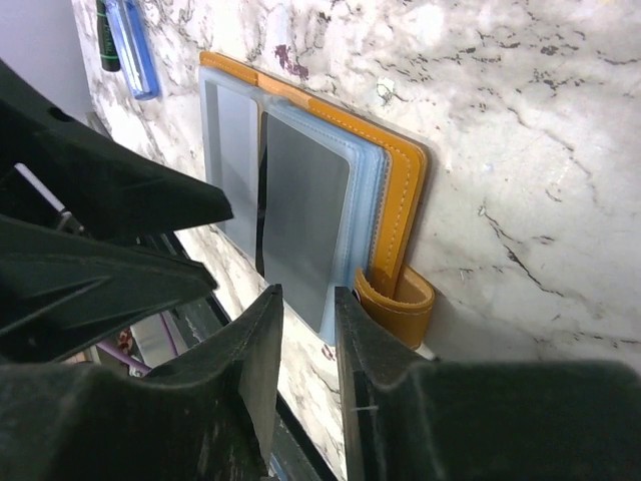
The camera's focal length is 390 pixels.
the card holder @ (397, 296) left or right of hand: right
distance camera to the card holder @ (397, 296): 14.0cm
